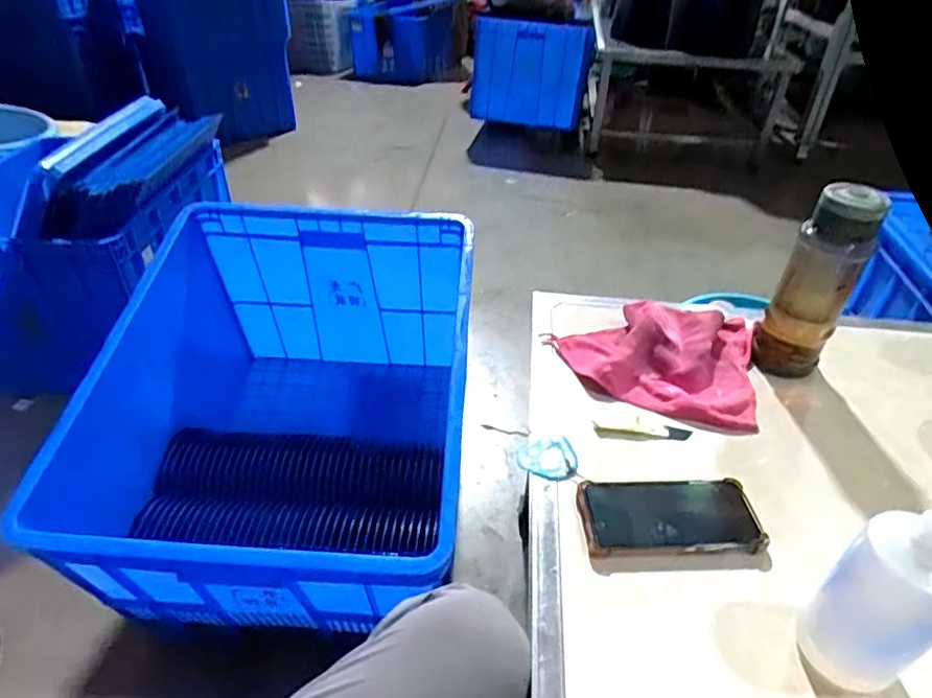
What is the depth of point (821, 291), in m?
0.656
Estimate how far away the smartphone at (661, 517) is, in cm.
55.6
